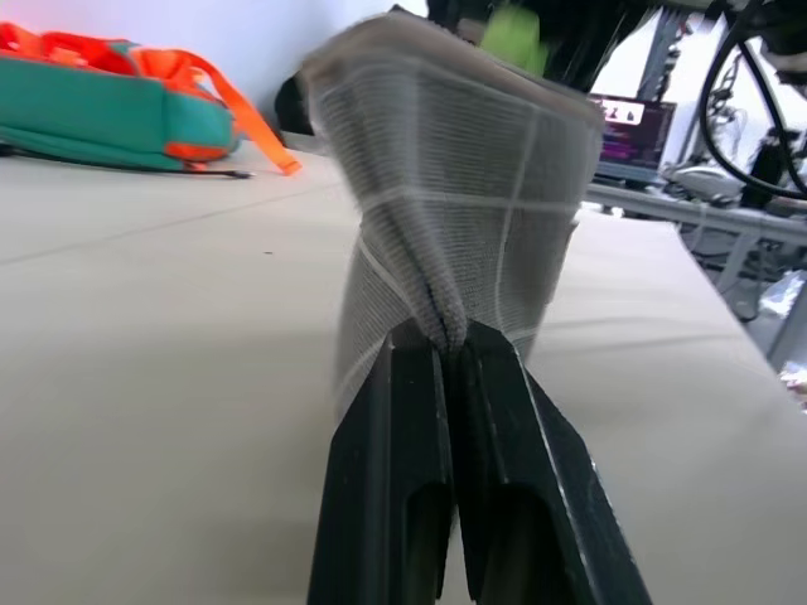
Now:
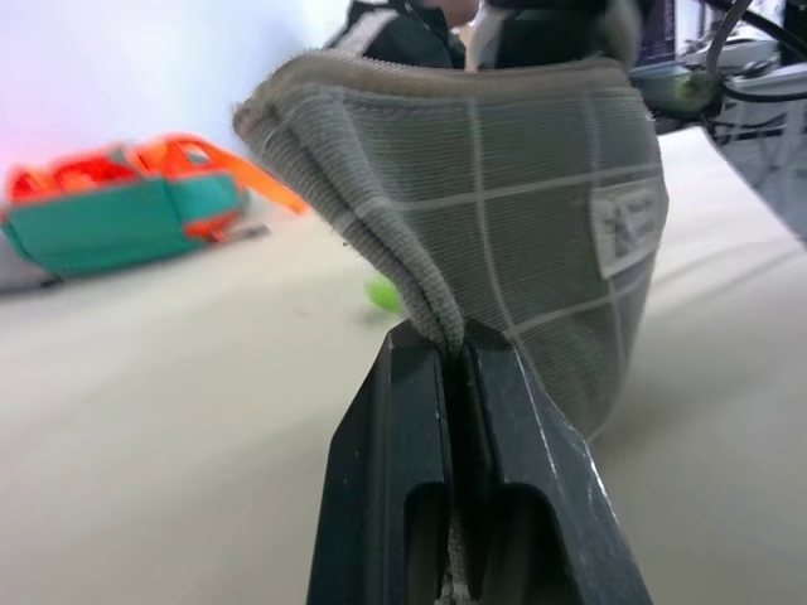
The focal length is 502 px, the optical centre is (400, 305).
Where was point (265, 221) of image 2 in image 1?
[252, 170]
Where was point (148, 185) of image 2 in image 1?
[144, 86]
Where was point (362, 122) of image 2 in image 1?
moved
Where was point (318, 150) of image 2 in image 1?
moved
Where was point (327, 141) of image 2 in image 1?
moved
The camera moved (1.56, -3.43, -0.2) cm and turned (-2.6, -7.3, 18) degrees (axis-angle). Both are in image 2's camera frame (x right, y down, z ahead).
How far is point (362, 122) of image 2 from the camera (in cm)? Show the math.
In image 1: it moved, so can't triangulate
Depth: about 9.0 cm
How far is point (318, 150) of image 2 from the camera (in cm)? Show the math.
In image 1: it moved, so can't triangulate
Depth: about 8.0 cm
